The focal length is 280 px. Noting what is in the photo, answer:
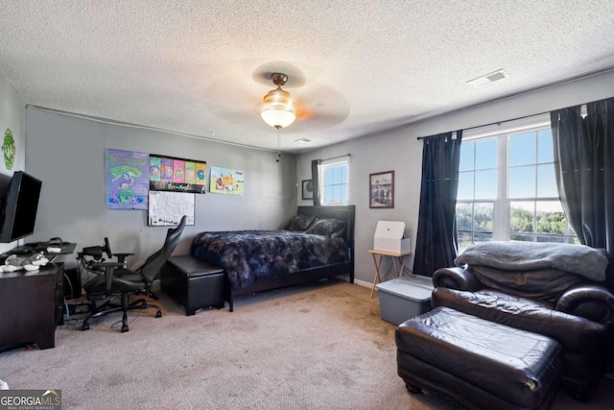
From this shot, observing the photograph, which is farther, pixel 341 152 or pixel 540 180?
pixel 341 152

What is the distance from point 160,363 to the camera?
7.14ft

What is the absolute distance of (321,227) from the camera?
4.76 metres

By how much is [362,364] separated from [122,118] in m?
4.15

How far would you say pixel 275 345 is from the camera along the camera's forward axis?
251cm

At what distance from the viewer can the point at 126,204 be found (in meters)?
4.02

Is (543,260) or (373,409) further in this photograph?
(543,260)

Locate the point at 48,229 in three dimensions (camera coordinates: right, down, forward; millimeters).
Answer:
(-3306, 307, 3541)

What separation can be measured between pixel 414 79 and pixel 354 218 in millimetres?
2536

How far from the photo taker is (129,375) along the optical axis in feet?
6.58

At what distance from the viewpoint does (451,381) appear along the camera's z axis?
64.3 inches

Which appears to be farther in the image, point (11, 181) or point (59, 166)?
point (59, 166)

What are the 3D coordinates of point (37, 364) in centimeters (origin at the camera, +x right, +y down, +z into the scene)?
(-206, 122, 212)

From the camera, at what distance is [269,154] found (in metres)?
5.59

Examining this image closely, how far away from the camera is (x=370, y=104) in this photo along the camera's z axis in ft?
10.4

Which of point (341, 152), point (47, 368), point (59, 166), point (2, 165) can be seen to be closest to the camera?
point (47, 368)

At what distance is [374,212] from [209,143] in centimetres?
304

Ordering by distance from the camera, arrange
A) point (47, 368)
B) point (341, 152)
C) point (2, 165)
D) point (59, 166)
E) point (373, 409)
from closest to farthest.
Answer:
point (373, 409), point (47, 368), point (2, 165), point (59, 166), point (341, 152)

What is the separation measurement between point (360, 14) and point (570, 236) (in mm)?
2781

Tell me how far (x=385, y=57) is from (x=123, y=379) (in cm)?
309

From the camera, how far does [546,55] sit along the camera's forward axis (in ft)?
7.06

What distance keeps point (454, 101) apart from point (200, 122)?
325 centimetres

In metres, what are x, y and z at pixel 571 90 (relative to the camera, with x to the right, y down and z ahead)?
(2.46, -1.06, 2.58)
